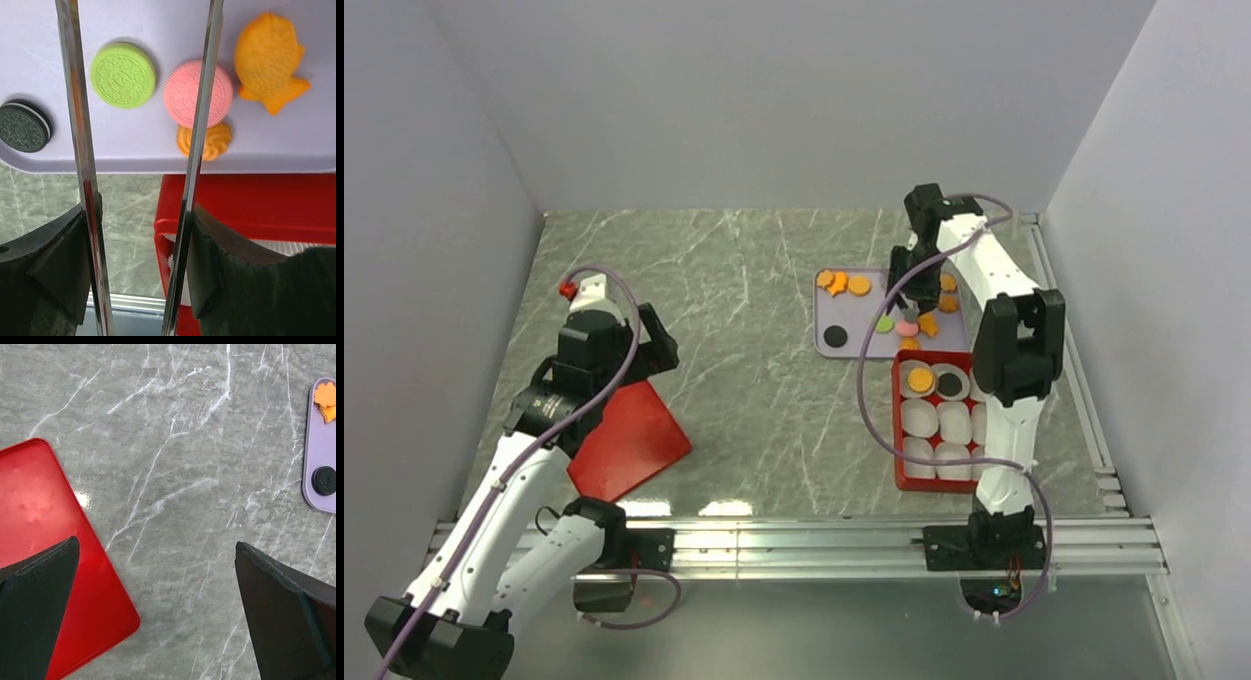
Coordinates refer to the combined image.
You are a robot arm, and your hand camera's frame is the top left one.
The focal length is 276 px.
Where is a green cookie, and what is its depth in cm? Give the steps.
Location: (123, 75)
Edges: (98, 51), (148, 100)
Span in pixels = sqrt((148 - 98)^2 + (100 - 51)^2) = 70 px
True span ≈ 4.4 cm
Depth = focal length * true span / span in pixels = 276 * 4.4 / 70 = 17.3 cm
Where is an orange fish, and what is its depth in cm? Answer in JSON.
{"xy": [269, 61], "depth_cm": 15.1}
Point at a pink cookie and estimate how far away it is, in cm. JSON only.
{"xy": [183, 92], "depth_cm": 17.7}
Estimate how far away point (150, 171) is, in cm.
23.2
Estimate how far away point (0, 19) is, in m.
0.175
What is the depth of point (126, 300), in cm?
48.2
